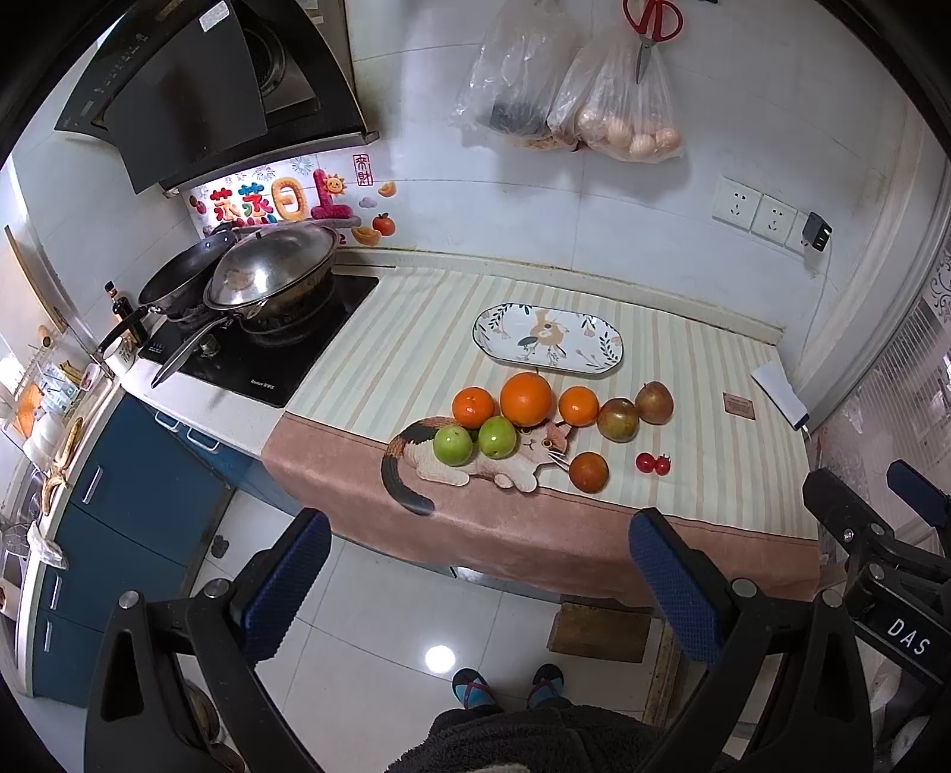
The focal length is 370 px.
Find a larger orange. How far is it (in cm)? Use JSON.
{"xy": [526, 398], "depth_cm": 52.6}
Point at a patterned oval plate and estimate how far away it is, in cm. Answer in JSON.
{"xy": [556, 339], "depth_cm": 67.4}
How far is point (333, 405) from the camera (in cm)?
61.0
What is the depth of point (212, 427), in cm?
59.0
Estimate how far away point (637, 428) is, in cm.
52.3
